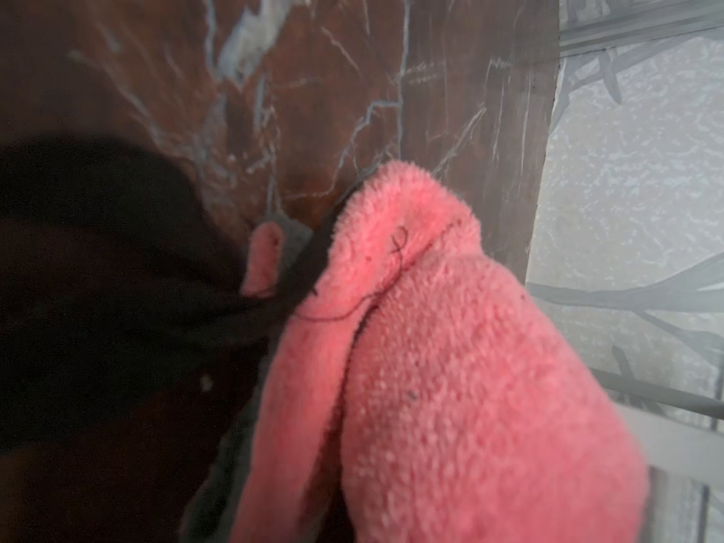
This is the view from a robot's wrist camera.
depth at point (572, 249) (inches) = 17.7
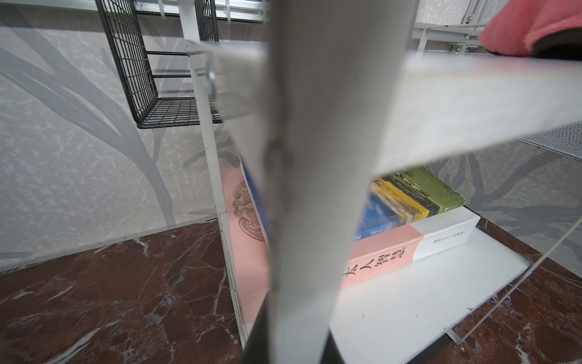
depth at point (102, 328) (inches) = 12.0
